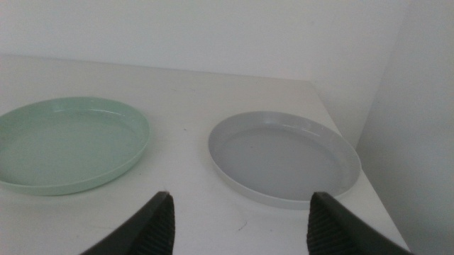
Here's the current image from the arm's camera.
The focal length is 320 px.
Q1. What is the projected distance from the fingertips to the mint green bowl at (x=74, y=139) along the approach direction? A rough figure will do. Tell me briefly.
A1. About 0.26 m along the axis.

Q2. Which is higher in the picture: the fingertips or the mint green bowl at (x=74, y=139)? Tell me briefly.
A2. In the picture, the mint green bowl at (x=74, y=139) appears higher than the fingertips.

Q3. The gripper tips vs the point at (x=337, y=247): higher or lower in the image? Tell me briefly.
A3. The gripper tips are higher in the image.

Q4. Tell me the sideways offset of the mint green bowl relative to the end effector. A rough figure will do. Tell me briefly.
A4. Maybe 0.19 m to the left.

